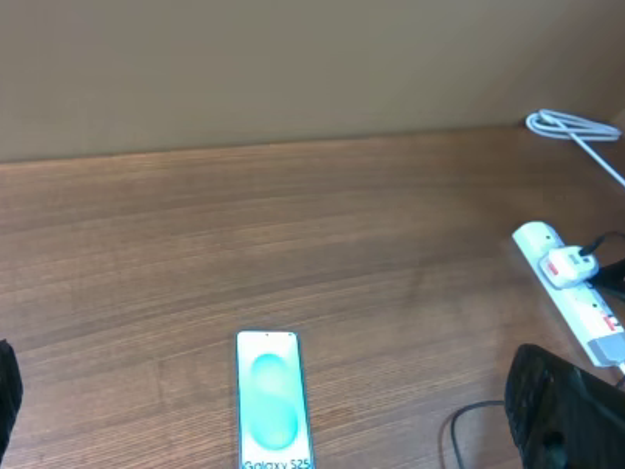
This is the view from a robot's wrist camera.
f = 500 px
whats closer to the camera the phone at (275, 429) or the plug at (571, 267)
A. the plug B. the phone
B.
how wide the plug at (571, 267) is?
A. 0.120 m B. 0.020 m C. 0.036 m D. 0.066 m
D.
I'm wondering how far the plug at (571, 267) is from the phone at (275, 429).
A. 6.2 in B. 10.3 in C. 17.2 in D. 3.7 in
C.
